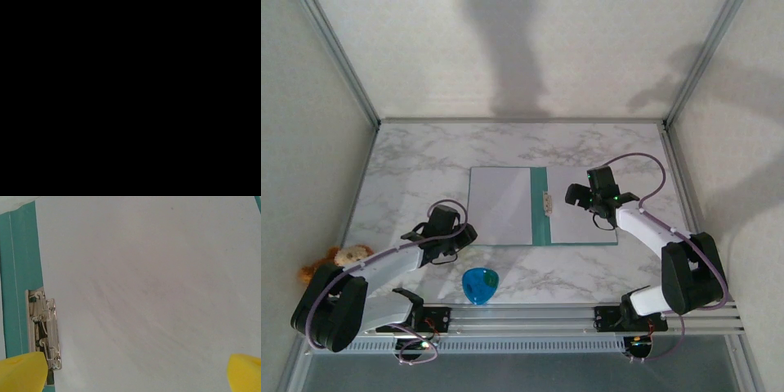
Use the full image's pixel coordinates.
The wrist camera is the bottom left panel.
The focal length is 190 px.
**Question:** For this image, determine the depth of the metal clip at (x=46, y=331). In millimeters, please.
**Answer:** Somewhere near 199 mm.

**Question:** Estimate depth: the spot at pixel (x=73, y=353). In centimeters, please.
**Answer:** Estimated at 18.8 cm.

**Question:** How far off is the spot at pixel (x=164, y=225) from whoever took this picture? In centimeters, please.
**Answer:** I'd estimate 17.4 cm.

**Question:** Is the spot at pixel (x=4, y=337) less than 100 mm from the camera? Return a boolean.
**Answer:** false

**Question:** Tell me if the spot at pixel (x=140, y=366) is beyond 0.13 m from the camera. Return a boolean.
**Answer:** true

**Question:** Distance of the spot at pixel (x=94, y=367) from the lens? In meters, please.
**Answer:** Estimated at 0.180 m.

